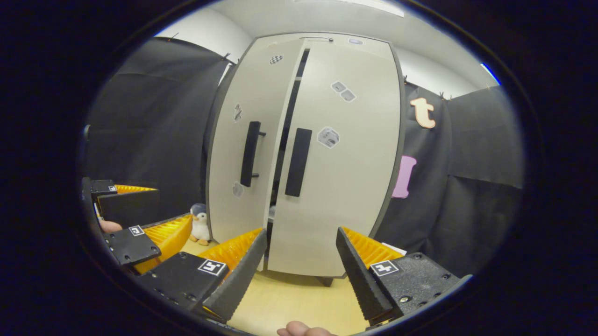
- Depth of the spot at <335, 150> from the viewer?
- 28.0 centimetres
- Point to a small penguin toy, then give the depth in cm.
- <201, 224>, 54.3 centimetres
